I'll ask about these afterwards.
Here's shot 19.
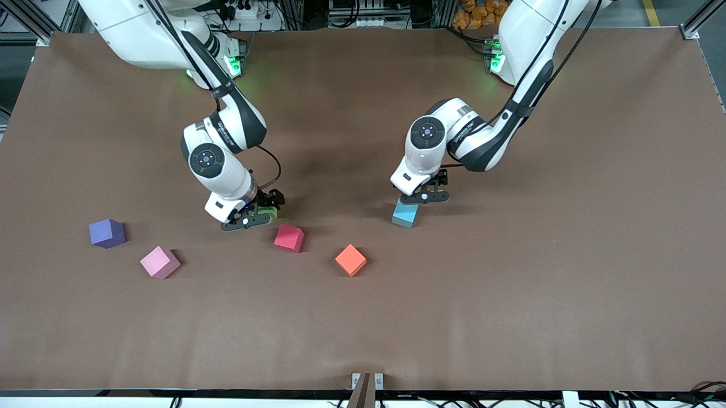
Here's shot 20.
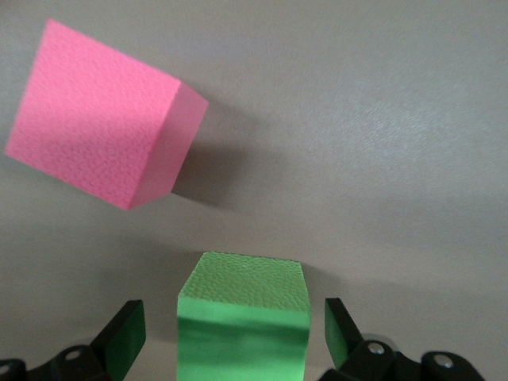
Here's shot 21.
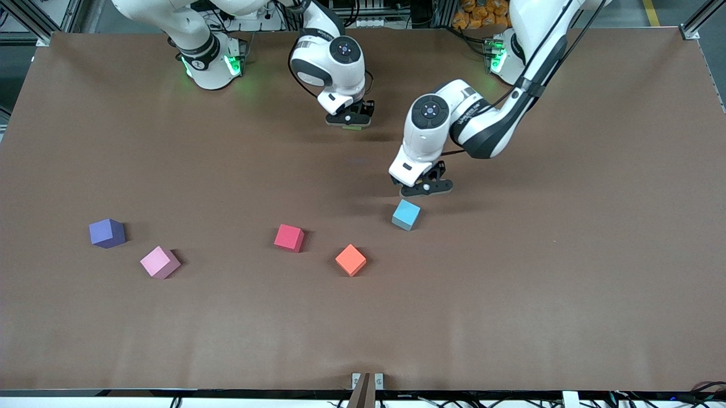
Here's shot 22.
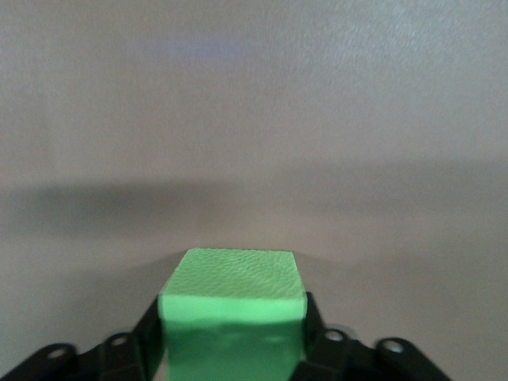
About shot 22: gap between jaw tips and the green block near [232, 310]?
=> 4.0 centimetres.
